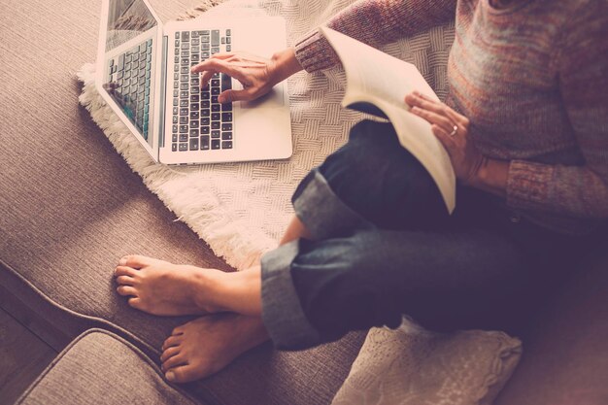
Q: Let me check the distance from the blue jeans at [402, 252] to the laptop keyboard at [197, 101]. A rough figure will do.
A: 2 feet
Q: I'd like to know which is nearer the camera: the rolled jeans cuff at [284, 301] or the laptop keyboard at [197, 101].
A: the rolled jeans cuff
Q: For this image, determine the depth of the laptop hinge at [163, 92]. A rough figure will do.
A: 6 feet
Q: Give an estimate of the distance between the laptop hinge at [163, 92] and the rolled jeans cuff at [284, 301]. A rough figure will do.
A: 2 feet
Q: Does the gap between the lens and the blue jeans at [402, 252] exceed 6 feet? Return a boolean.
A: false
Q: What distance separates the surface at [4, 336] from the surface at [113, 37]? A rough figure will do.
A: 3 feet
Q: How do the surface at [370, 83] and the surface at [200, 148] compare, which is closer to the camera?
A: the surface at [370, 83]
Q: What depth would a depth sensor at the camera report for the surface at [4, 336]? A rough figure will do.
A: 6 feet
